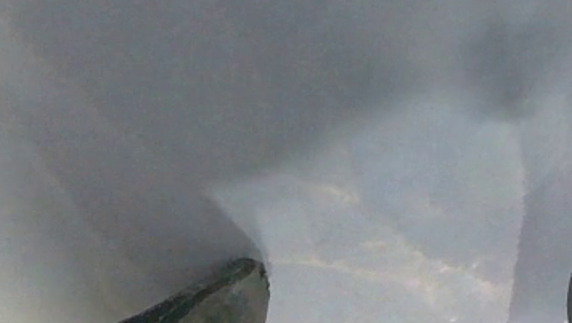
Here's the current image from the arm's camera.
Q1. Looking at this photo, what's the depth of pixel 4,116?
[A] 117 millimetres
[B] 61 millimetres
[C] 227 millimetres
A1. [A]

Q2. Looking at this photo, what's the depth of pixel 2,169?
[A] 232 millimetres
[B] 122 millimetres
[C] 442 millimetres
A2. [B]

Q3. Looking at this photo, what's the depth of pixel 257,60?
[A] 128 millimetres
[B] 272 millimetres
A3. [A]

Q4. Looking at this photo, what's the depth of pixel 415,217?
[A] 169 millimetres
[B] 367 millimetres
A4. [A]

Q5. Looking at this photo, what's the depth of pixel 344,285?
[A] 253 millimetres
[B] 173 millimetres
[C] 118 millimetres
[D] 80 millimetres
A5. [B]

